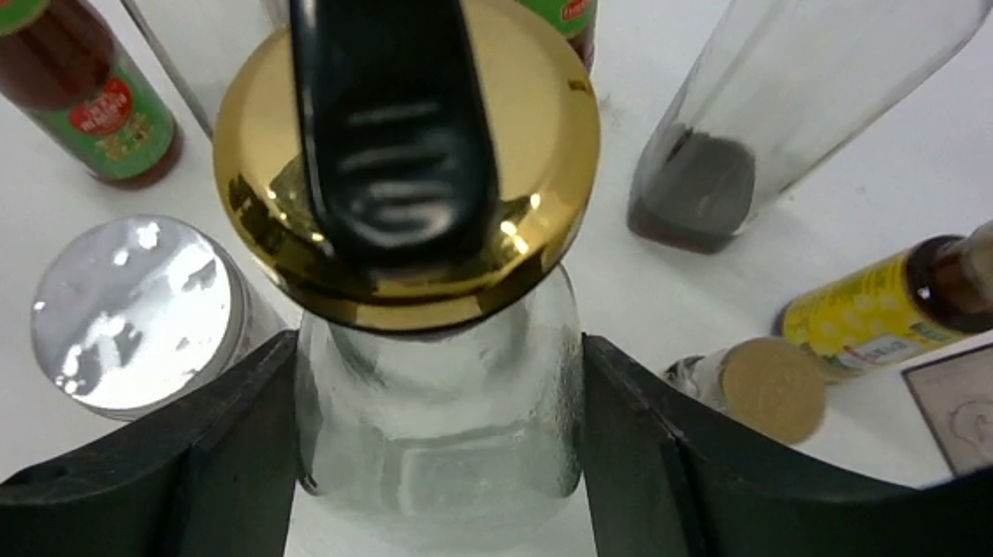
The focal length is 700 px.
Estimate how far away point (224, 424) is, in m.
0.094
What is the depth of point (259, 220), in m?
0.077
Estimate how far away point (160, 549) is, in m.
0.070
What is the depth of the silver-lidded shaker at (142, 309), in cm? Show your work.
Real size ≈ 5.6 cm
Opposite edges: (48, 376), (224, 252)
Size in pixels = sqrt((224 - 48)^2 + (376 - 252)^2) = 215 px
Distance from the camera = focal length * real size / size in pixels = 700 * 5.6 / 215 = 18.2 cm
